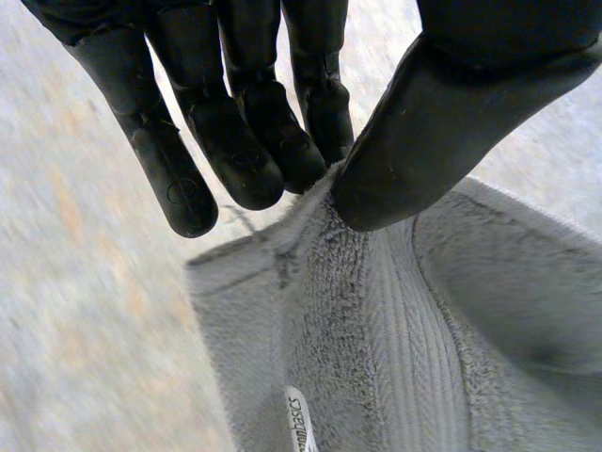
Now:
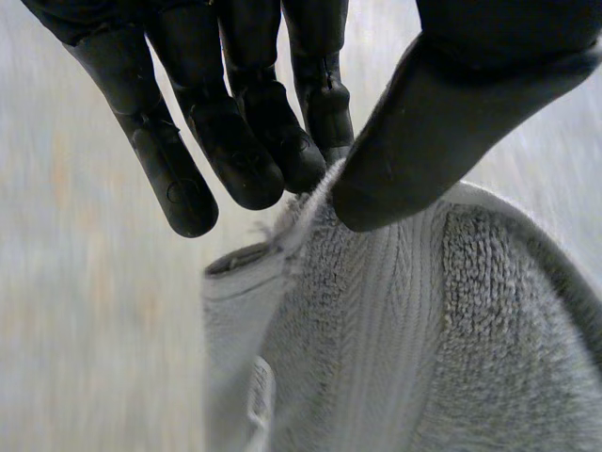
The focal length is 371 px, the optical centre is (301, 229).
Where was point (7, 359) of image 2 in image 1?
[77, 381]
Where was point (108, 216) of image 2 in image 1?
[121, 235]
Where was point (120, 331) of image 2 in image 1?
[164, 335]
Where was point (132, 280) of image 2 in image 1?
[160, 287]
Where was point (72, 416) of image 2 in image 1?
[145, 415]
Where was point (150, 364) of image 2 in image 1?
[198, 357]
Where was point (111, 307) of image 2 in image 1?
[149, 316]
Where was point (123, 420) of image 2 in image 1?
[189, 409]
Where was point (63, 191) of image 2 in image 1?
[74, 224]
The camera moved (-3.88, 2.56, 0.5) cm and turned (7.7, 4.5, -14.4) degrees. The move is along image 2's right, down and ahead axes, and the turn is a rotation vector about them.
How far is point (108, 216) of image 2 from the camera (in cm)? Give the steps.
Match in image 1: (121, 235)
Lens distortion: small
Corrected for the turn = (121, 235) rotated by (-7.7, -4.5, 14.4) degrees = (81, 235)
Shift in x = 81 - 108 = -27 px
Pixels from centre = 81 - 301 = -220 px
Depth = (focal length · move right - pixels from centre · move ahead) / shift = (371 · (-3.88) - (-220) · 0.5) / (-27) = (-1439.48 - (-110)) / (-27) = -1329.48 / (-27) = 49.2 cm
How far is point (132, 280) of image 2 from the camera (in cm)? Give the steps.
Match in image 1: (160, 287)
Lens distortion: small
Corrected for the turn = (160, 287) rotated by (-7.7, -4.5, 14.4) degrees = (105, 298)
Shift in x = 105 - 132 = -27 px
Pixels from centre = 105 - 301 = -196 px
Depth = (focal length · move right - pixels from centre · move ahead) / shift = (371 · (-3.88) - (-196) · 0.5) / (-27) = (-1439.48 - (-98)) / (-27) = -1341.48 / (-27) = 49.7 cm
